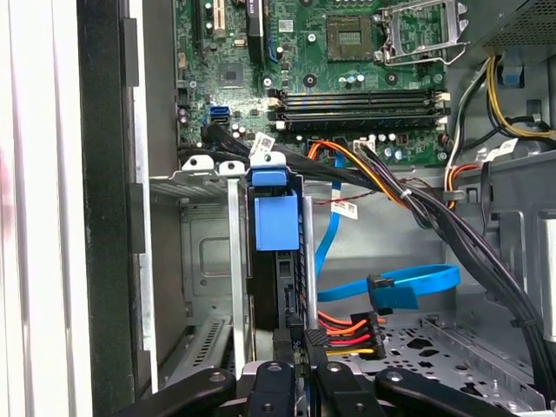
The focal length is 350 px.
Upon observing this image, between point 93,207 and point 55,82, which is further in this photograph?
point 55,82

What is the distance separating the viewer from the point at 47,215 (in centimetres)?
32.3

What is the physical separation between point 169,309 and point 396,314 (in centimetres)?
21.2

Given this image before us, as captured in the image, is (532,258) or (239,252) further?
(532,258)

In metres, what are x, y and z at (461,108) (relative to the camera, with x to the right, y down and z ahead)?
(0.169, -0.095, 0.312)

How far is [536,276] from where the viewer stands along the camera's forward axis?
8.44 inches

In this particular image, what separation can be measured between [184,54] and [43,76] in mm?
141

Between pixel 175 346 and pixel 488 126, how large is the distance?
339 millimetres

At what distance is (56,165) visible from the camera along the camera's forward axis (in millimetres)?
324

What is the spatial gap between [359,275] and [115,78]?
10.33 inches

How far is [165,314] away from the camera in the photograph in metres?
0.240

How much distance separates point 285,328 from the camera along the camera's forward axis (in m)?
0.162

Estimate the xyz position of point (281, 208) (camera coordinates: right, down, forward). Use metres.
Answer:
(0.003, -0.002, 0.170)

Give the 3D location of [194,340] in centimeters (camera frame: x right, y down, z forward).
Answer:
(-6.3, 9.9, 26.3)

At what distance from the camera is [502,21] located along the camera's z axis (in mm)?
252

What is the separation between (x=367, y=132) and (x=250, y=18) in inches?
5.35

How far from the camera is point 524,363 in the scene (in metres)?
0.228

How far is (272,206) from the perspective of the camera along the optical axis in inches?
6.66

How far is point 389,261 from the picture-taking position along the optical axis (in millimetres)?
331

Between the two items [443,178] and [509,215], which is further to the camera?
[443,178]

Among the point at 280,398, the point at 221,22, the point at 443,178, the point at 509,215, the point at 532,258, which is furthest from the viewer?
the point at 443,178

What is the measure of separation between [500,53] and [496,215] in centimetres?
14.8

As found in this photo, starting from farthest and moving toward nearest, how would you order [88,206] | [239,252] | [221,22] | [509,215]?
[221,22]
[509,215]
[239,252]
[88,206]
